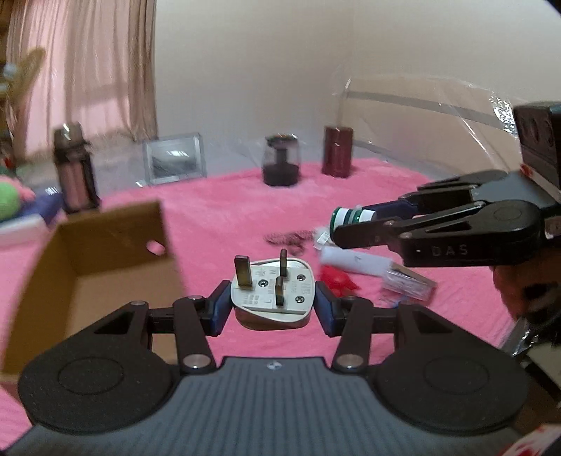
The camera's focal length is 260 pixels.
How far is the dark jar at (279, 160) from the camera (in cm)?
87.1
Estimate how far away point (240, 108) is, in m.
1.443
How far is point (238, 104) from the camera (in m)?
1.425
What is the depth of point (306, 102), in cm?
160.9
